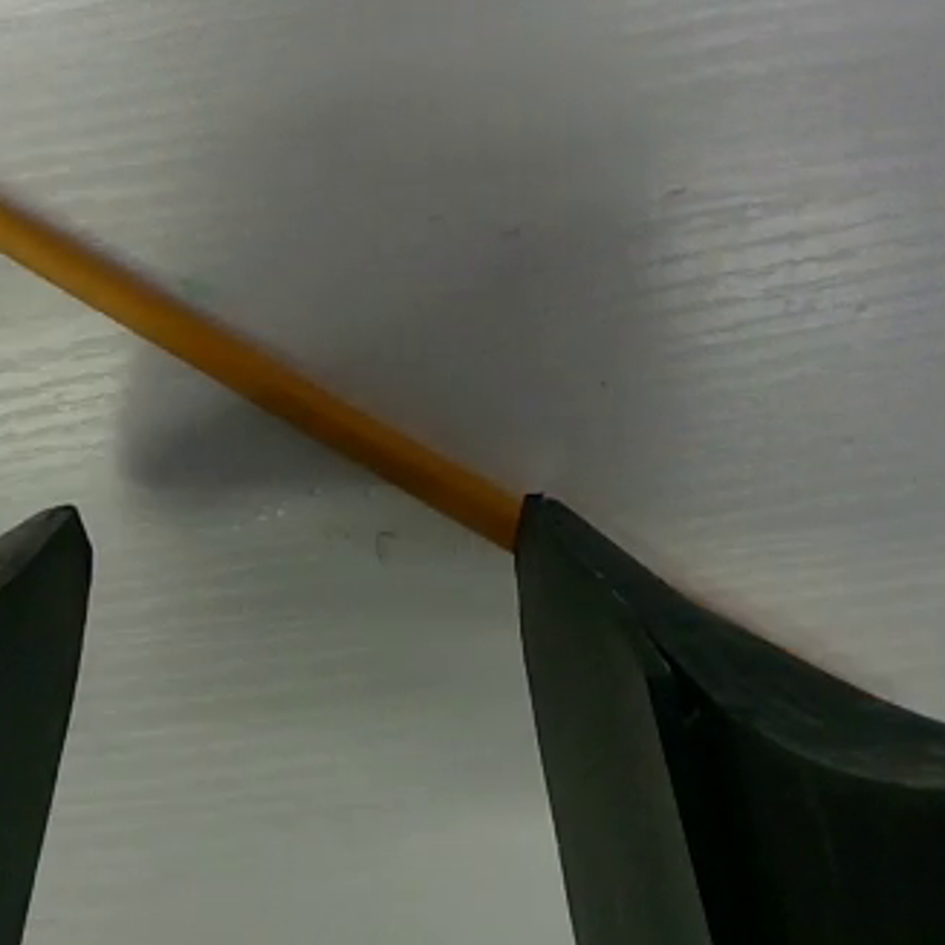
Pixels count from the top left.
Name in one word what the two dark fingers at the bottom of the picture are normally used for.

Gripping

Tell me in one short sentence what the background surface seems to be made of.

It seems to be wood, or a wood-look material, with a pale finish.

How much more must the gripper move forward for its fingers to be level with the point at pixel (91, 275)? Use centimeters.

2.6 centimeters

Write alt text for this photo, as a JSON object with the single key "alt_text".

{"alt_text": "A long, thin orange object lies diagonally across a pale, textured surface, with two dark gripper fingers in the foreground."}

Camera view: the point at pixel (91, 275) left or right of the gripper?

left

